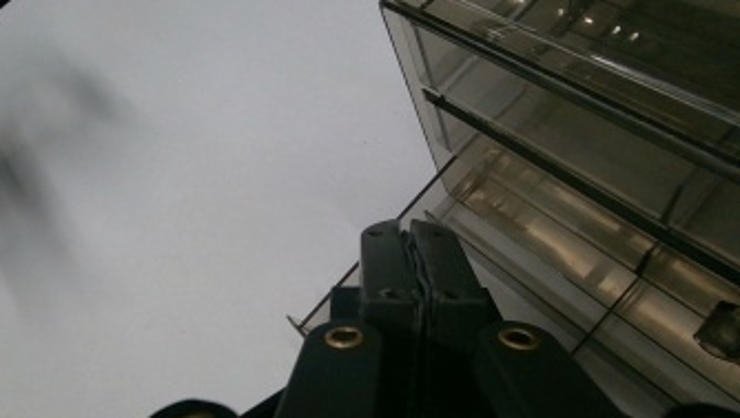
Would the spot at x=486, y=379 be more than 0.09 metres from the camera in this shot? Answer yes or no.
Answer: no
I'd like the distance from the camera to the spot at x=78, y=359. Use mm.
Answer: 237 millimetres
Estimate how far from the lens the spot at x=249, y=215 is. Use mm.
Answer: 242 millimetres
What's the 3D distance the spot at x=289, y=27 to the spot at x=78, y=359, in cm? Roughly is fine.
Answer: 22 centimetres
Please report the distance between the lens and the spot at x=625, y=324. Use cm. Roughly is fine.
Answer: 17 centimetres
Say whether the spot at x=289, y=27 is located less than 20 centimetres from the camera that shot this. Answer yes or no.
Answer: no
